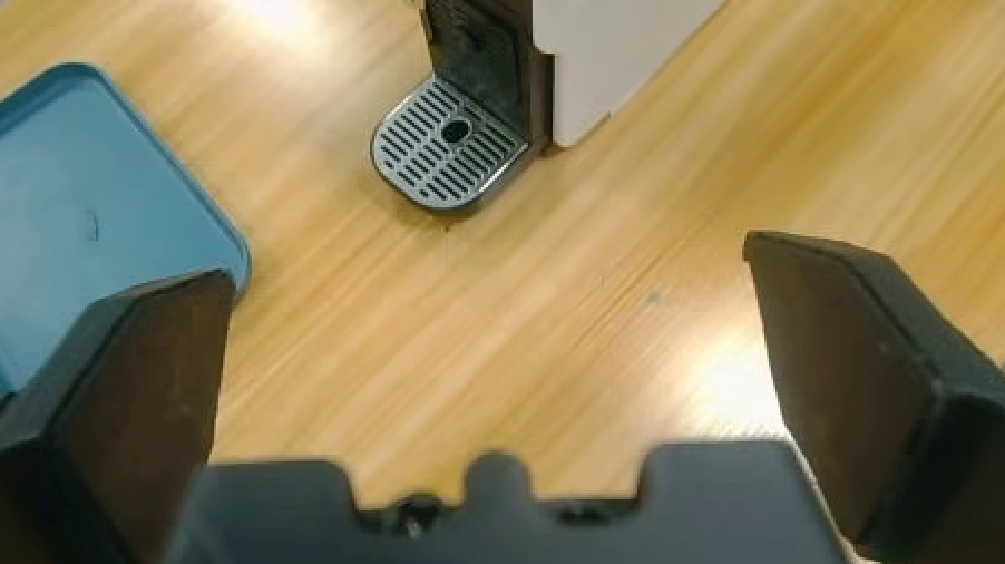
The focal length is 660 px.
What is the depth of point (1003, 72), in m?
0.419
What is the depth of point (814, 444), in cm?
10.0
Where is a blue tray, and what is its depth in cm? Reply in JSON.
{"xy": [54, 203], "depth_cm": 44.3}
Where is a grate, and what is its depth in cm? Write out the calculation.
Pixel: (440, 148)
Edge pixels: (401, 190), (482, 108)
Span in pixels = sqrt((482 - 401)**2 + (190 - 108)**2) = 115 px
True span ~ 7.4 cm
Depth = focal length * true span / span in pixels = 660 * 7.4 / 115 = 42.5 cm
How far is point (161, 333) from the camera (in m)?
0.099
